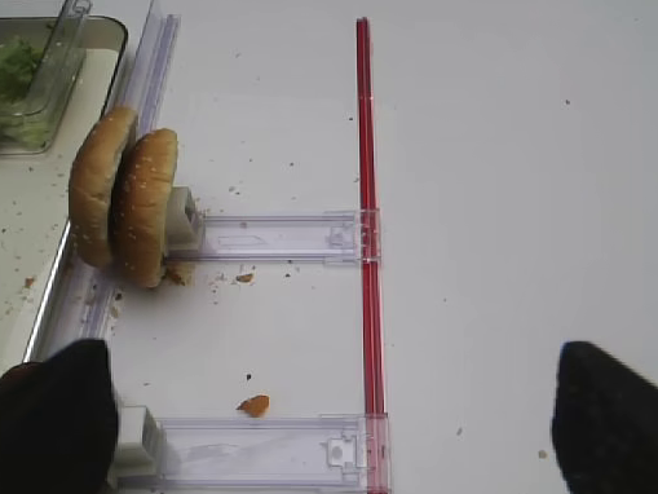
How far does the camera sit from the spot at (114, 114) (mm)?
333 mm.
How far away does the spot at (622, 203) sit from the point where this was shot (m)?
Around 0.404 m.
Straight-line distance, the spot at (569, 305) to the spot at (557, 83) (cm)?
About 19.2 cm apart.
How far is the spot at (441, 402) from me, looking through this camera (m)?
It's about 0.334 m away.
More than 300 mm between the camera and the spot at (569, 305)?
yes
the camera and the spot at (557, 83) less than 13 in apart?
no
